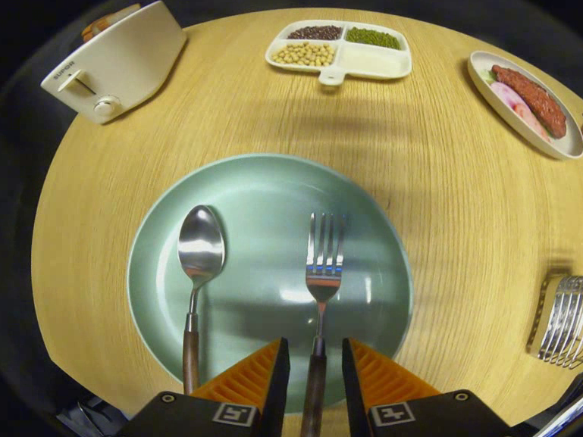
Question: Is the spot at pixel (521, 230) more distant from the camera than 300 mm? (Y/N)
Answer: N

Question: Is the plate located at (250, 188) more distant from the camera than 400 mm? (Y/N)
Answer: N

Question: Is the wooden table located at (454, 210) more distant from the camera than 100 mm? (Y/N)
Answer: Y

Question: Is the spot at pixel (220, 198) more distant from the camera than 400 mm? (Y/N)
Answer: N

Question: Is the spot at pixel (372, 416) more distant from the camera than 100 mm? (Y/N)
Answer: N

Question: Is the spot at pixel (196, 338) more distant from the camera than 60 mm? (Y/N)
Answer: Y

